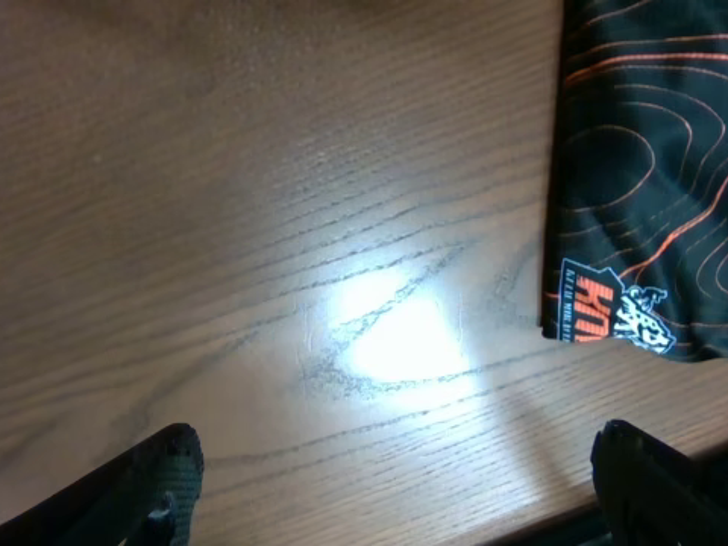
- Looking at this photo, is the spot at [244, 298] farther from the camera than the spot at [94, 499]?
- Yes
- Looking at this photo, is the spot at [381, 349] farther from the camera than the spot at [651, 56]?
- Yes
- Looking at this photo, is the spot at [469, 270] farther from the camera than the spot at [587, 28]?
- Yes
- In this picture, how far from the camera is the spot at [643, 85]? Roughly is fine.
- 0.21 m from the camera.
